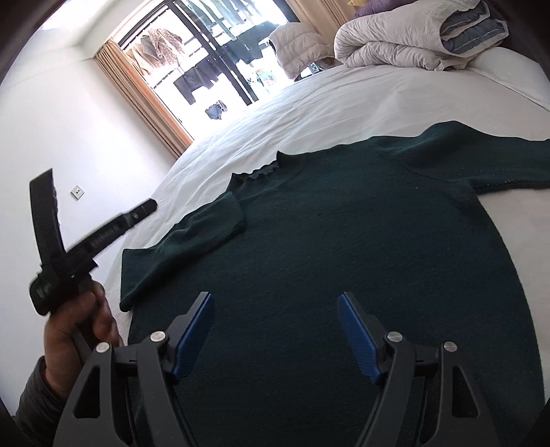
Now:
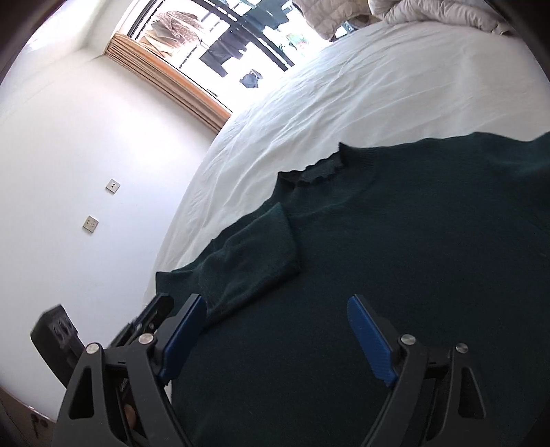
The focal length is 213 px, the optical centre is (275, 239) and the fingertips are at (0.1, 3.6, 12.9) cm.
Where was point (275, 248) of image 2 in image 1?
[227, 218]
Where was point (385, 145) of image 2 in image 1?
[310, 151]
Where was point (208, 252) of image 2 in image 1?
[171, 231]
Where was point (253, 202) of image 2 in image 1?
[210, 198]
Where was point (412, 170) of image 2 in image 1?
[323, 162]
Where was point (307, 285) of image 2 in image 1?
[248, 233]
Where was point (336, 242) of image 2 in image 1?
[269, 206]
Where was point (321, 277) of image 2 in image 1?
[258, 227]
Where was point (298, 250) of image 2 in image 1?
[244, 216]
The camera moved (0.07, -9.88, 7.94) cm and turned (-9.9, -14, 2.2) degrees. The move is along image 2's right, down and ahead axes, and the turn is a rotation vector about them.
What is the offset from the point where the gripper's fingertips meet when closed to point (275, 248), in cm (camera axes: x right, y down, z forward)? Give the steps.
Same point in image 1: (227, 218)
Lens distortion: small
Without the rotation = (227, 218) rotated by (9.9, 14, -2.2) degrees = (278, 182)
Disparity in y = 182 - 248 = -66 px
Pixels from centre = 182 - 239 = -57 px
Depth = (focal length * move down - pixels from centre * move ahead) / disparity = (213 * (-9.88) - (-57) * 7.94) / (-66) = (-2104.44 - (-452.58)) / (-66) = -1651.86 / (-66) = 25.0 cm
Right of the camera = (x - centre x) * depth / focal length = (275 - 275) * 25.0 / 213 = 0.0 cm
Down from the camera = (y - centre y) * depth / focal length = (248 - 239) * 25.0 / 213 = 1.1 cm
Offset = (right, down, depth) - fingertips = (0.0, 1.1, 25.0) - (0.1, 3.6, 12.9) = (-0.1, -2.5, 12.1) cm
Is that point where the fingertips would close? no
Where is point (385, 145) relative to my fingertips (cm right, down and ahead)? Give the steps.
Same point in image 1: (310, 151)
Lens distortion: too large to triangulate
Depth ≈ 22.5 cm
Right of the camera ≈ 14.0 cm
Down from the camera ≈ -12.0 cm
Offset = (right, down, depth) - fingertips = (14.0, -12.0, 22.5) - (0.1, 3.6, 12.9) = (13.9, -15.6, 9.6) cm
Is that point where the fingertips would close? no
